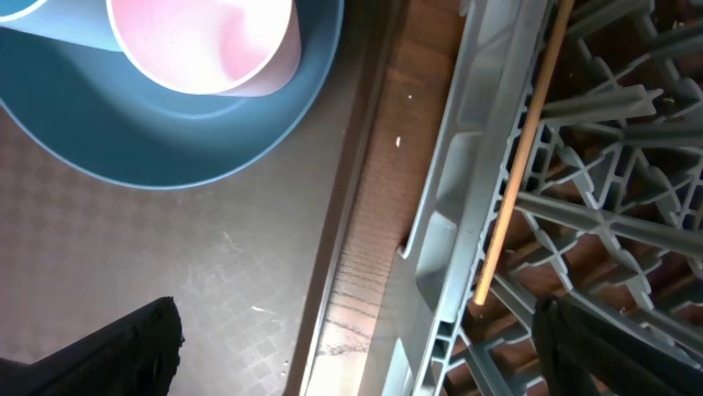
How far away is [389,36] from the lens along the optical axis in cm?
22.7

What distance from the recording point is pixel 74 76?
22.5 centimetres

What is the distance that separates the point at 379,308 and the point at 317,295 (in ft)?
0.15

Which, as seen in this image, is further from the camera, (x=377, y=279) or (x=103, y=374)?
(x=377, y=279)

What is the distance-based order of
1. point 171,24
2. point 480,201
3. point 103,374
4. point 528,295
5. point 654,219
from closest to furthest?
point 103,374, point 480,201, point 171,24, point 528,295, point 654,219

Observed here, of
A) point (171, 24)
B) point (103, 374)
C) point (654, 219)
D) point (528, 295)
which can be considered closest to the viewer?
point (103, 374)

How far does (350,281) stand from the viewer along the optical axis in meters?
0.25

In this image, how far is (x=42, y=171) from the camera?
24.5 centimetres

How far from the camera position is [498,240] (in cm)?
21.7

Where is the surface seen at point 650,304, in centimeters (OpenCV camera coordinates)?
(19.4, 6.9, 22.6)

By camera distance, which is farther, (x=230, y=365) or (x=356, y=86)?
(x=230, y=365)

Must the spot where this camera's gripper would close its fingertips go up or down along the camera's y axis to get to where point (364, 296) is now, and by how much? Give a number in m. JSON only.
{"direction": "down", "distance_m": 0.035}

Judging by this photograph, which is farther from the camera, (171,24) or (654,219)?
(654,219)

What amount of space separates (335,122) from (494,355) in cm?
19.7

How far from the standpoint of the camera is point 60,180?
24.5 cm

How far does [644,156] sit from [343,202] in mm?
187

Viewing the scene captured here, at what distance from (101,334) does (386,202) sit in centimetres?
18.7

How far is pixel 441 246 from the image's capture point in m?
0.18

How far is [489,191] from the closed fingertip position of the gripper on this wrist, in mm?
80

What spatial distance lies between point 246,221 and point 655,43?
0.893ft

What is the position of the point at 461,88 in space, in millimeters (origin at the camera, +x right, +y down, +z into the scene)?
(58, -55, 181)

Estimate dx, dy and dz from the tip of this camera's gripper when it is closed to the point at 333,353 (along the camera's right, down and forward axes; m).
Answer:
(-0.010, 0.078, 0.161)

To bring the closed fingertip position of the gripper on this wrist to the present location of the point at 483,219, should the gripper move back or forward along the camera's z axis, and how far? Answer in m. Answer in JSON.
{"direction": "forward", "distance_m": 0.046}

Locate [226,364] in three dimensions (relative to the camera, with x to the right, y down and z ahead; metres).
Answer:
(-0.088, 0.123, 0.258)

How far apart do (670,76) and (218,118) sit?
276mm

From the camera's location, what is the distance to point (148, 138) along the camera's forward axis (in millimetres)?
231

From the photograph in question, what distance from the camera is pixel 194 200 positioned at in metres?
0.24
